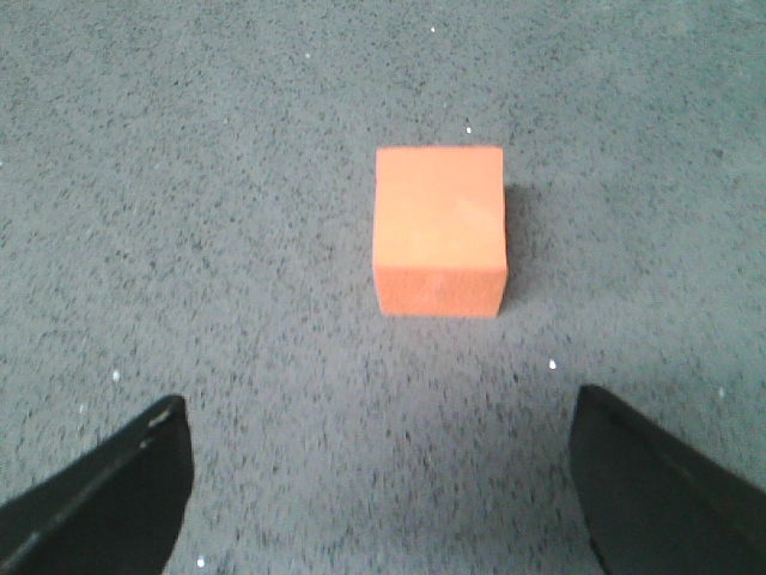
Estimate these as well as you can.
Question: How far is the orange block laterally from where the fingertips are?
Answer: right 0.9 inches

Question: How far forward, along the gripper's axis, is the orange block from the tips of the jaws?
Answer: 5.5 inches

